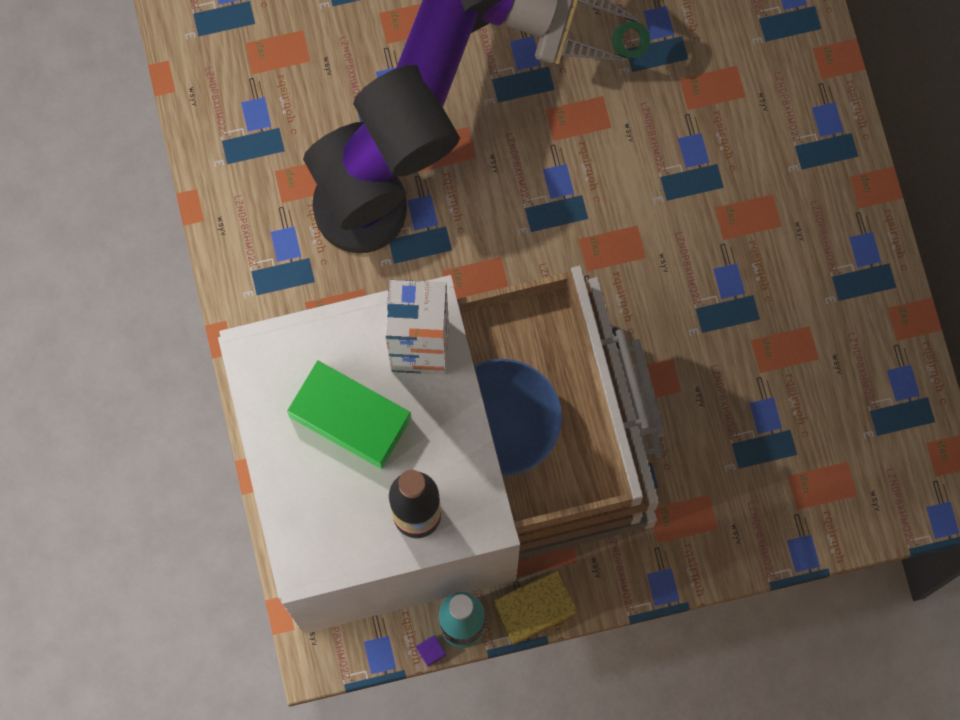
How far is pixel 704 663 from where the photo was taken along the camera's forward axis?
12.648ft

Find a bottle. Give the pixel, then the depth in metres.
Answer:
[462, 619], 2.973 metres

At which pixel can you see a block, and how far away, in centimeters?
(430, 651), 315.0 centimeters

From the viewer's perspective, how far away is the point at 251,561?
3.894m

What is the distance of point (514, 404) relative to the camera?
2977 mm

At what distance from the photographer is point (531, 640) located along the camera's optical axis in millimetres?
3175

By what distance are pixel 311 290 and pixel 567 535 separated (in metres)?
0.530

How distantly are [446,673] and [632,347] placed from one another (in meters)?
1.002

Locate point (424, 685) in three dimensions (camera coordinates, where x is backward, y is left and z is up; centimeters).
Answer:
(-384.8, 9.2, -54.1)

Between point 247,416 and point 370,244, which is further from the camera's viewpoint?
point 370,244

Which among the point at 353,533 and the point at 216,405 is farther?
the point at 216,405

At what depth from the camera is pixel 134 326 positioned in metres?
3.986

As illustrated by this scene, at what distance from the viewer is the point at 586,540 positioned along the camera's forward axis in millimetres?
3168

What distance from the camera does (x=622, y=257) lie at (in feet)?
10.816

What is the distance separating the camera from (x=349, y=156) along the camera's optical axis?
309.8 cm

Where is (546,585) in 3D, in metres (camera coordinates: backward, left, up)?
(-3.151, -0.091, -0.307)

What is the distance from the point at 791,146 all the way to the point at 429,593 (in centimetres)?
84.0

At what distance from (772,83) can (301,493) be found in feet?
3.226
